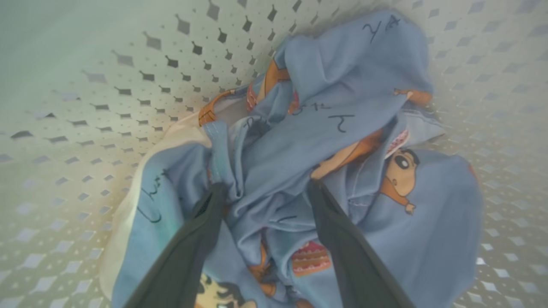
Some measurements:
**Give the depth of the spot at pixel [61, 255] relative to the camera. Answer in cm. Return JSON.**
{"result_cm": 10.1}

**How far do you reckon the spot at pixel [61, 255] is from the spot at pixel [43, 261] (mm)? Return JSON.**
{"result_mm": 8}

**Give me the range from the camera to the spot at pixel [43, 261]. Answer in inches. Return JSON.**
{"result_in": 3.7}

